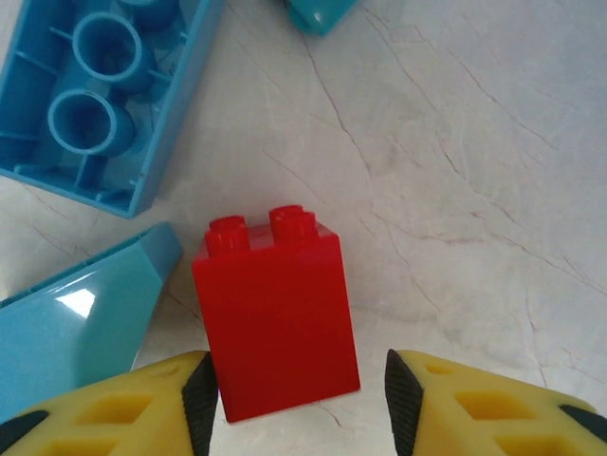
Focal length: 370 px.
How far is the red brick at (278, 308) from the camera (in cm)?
7.9
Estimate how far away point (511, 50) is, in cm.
11.2
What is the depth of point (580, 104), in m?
0.12
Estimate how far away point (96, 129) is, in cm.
8.7
